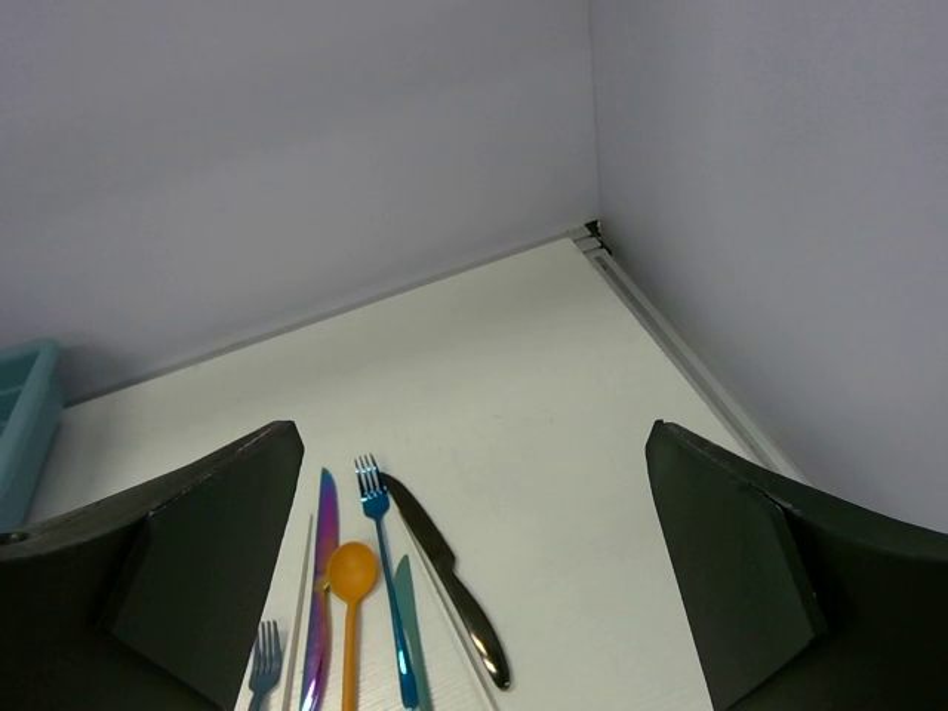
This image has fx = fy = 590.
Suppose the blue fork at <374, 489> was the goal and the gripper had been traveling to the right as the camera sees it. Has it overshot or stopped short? Overshot.
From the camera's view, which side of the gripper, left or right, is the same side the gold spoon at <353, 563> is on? Left.
